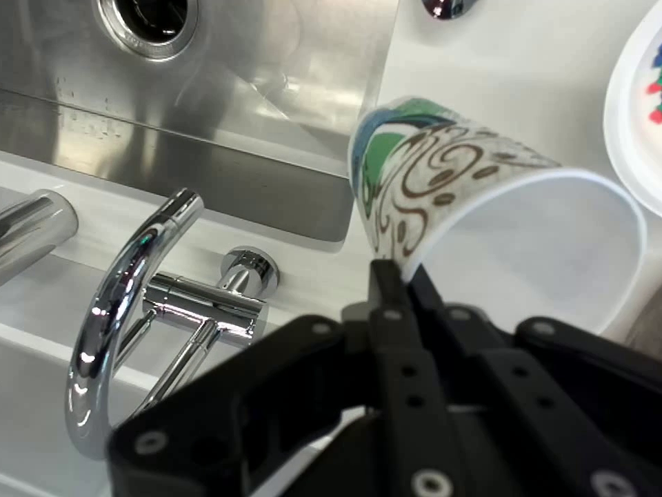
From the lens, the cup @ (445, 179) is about 6 in away.
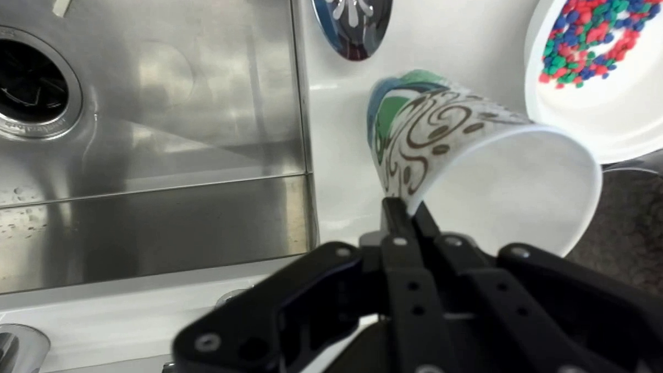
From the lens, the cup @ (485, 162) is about 8 in away.
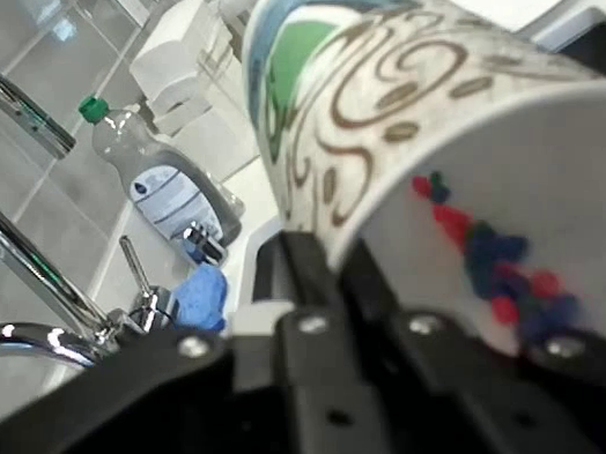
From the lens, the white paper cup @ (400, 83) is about 6 in away.
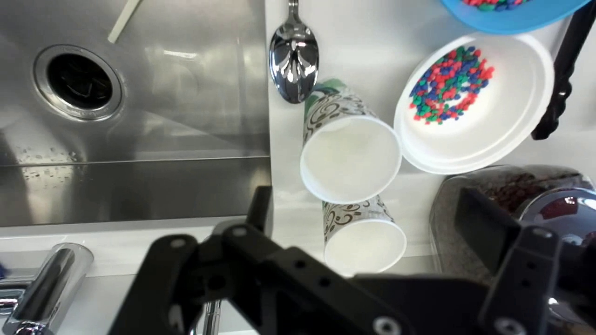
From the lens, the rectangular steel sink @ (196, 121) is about 22 in away.
